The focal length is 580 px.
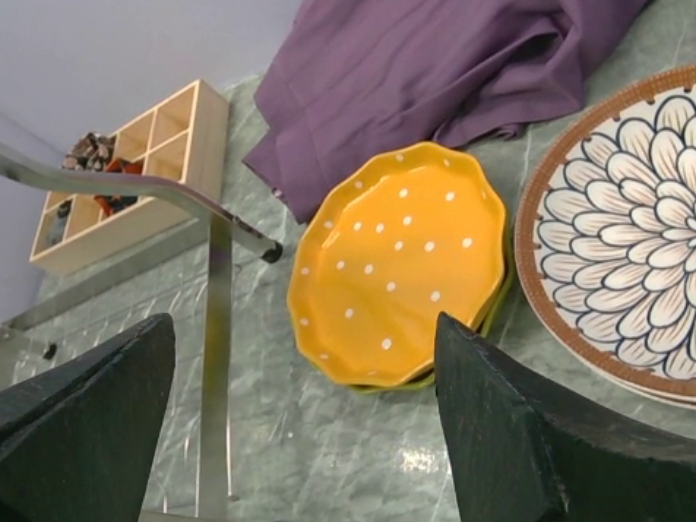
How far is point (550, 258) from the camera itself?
0.372 metres

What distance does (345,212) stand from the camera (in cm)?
50.4

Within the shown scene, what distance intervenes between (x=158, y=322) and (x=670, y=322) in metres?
0.302

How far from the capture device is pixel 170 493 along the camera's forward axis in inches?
20.46

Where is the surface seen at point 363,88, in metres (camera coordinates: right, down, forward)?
(0.014, -0.162, 0.542)

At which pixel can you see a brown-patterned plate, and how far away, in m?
(663, 224), 0.357 m

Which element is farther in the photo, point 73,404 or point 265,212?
point 265,212

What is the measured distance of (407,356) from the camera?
0.411m

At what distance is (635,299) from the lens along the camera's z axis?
13.71 inches

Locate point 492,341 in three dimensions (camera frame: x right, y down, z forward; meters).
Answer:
(0.101, 0.056, 0.409)

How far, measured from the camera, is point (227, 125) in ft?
2.352

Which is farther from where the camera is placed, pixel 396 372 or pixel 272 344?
pixel 272 344

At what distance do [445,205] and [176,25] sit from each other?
1.461 feet

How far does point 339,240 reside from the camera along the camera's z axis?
497 mm

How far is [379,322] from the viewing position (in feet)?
1.439

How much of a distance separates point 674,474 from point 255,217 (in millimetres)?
582

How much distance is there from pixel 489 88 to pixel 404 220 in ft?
0.412

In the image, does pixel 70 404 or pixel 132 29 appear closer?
pixel 70 404
